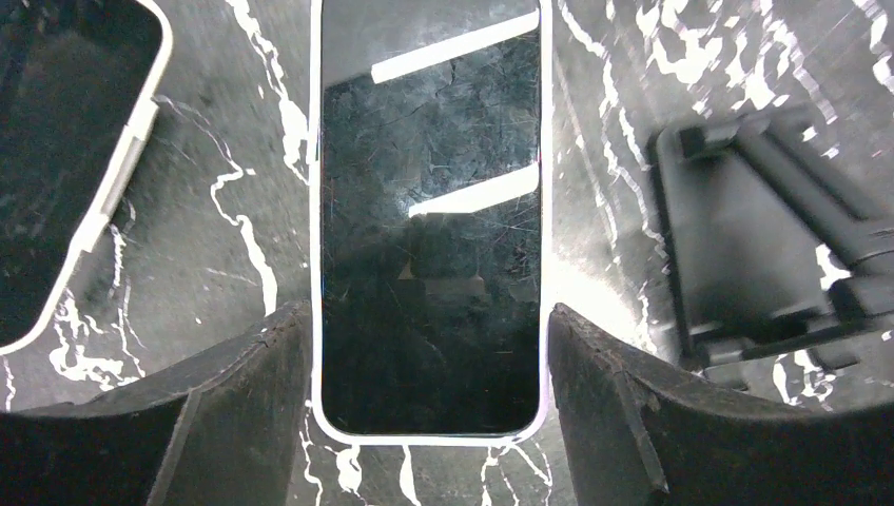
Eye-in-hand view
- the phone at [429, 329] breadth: 68 mm
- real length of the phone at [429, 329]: 115 mm
